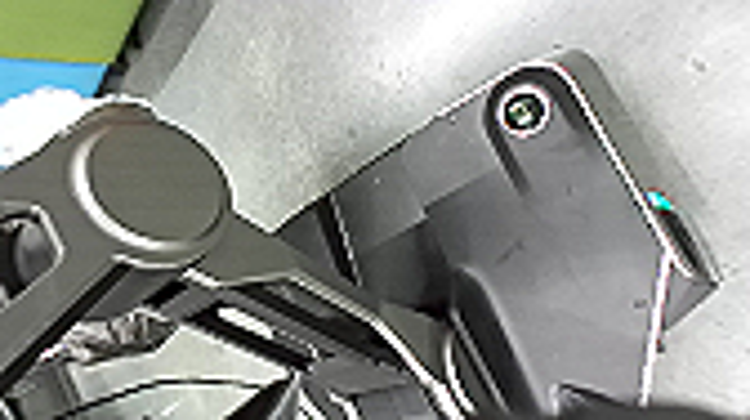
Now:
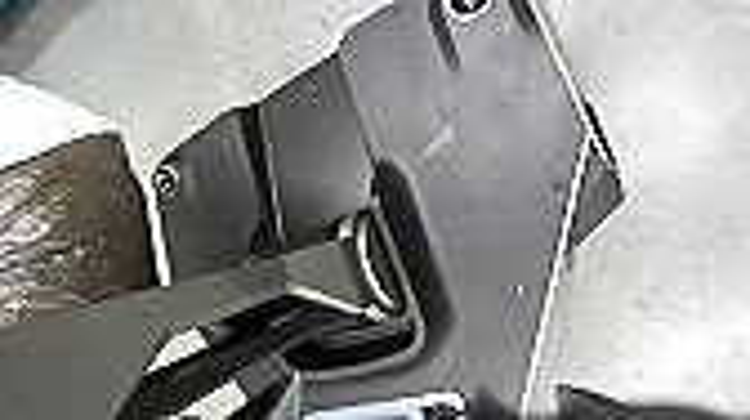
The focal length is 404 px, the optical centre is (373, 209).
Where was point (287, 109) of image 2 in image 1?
[358, 200]
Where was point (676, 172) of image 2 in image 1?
out of view
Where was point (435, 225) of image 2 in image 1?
[517, 333]
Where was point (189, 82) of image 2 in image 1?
[260, 149]
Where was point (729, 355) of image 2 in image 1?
out of view
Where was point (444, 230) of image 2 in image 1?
[526, 338]
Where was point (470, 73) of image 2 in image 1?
[535, 185]
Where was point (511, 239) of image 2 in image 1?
[595, 351]
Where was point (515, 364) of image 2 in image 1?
out of view
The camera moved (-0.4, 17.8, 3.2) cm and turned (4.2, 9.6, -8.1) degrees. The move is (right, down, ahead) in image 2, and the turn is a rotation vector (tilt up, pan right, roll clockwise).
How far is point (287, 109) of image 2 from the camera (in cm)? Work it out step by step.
Same point in image 1: (358, 200)
Lens distortion: small
With the camera's turn undone = (358, 200) rotated by (-4.2, -9.6, 8.1) degrees = (289, 223)
Disparity in y = 223 - 109 = 114 px
Pixels from centre = 223 - 209 = 14 px
Depth = (focal length · move down - pixels from centre · move ahead) / disparity = (404 · 17.8 - 14 · 3.2) / 114 = (7191.2 - 44.8) / 114 = 7146.4 / 114 = 62.7 cm
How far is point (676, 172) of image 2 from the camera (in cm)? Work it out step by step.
Same point in image 1: out of view, so can't triangulate
Estimated depth ≈ 60.1 cm
